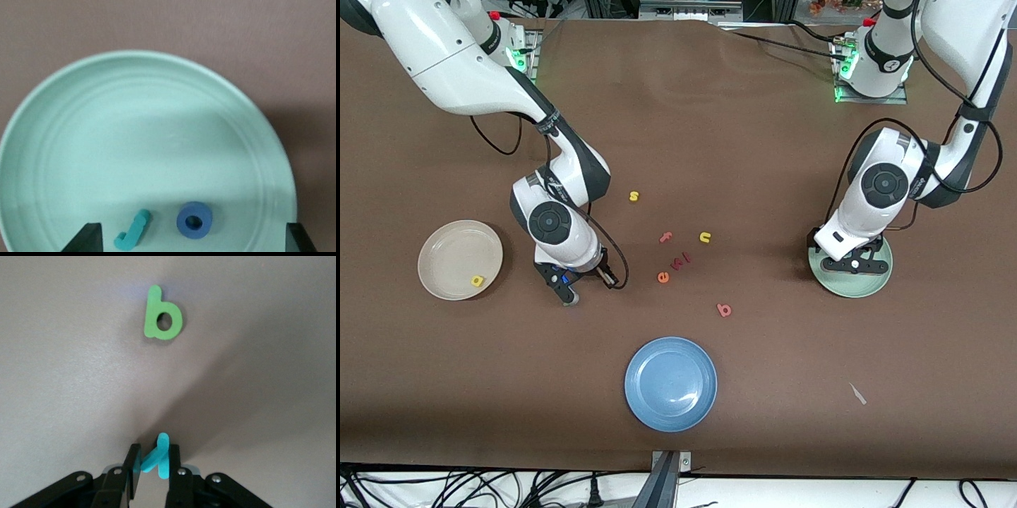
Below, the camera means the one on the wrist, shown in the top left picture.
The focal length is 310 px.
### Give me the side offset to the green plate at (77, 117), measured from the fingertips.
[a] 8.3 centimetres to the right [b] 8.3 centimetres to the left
b

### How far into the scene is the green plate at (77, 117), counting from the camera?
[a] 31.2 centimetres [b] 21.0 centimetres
b

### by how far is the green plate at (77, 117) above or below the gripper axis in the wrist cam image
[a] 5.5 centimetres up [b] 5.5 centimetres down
a

